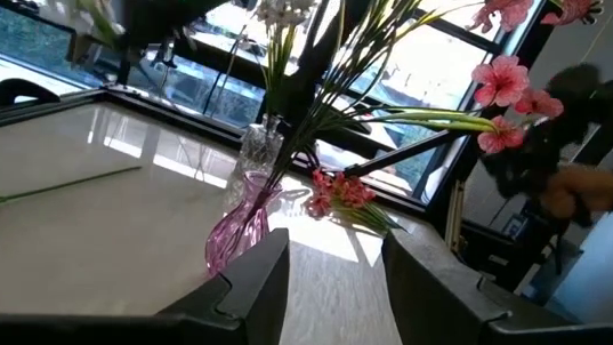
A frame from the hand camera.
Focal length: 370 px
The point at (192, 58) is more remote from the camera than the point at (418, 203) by 250 millimeters.
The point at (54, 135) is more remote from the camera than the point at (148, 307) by 204 millimeters.
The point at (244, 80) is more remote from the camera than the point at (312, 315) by 729 millimeters.
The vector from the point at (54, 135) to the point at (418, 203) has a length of 705 millimeters.
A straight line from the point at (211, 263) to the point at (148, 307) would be 85 millimeters long.
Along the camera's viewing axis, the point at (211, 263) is 380 millimeters out.
